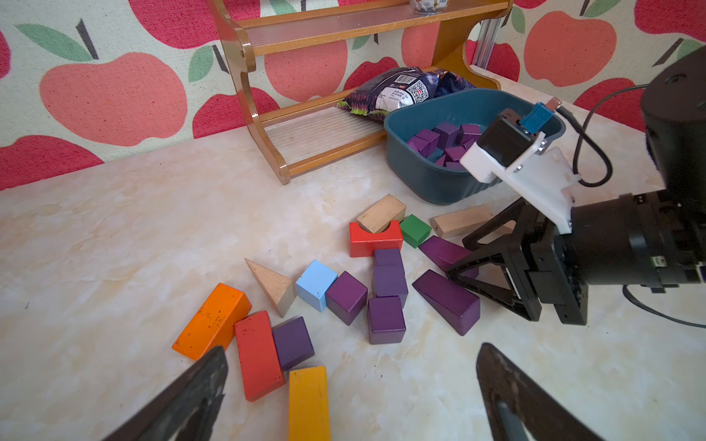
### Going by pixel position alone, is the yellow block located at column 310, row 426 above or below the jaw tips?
Below

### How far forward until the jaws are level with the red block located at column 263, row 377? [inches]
About 2.3 inches

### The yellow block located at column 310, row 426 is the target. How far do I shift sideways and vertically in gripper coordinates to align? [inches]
Left: 1.1 inches / down: 4.6 inches

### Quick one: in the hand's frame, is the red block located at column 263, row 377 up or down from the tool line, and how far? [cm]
Down: 11.0 centimeters

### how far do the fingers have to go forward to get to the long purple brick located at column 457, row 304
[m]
About 0.109 meters

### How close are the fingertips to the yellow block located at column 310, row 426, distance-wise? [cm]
About 12.5 centimeters

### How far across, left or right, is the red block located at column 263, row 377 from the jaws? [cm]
Left: 6.8 centimeters

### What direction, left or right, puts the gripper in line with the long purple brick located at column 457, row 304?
Right

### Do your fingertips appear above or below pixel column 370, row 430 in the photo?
Above

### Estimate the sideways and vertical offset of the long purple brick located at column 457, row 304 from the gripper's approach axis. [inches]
Right: 4.0 inches / down: 3.4 inches

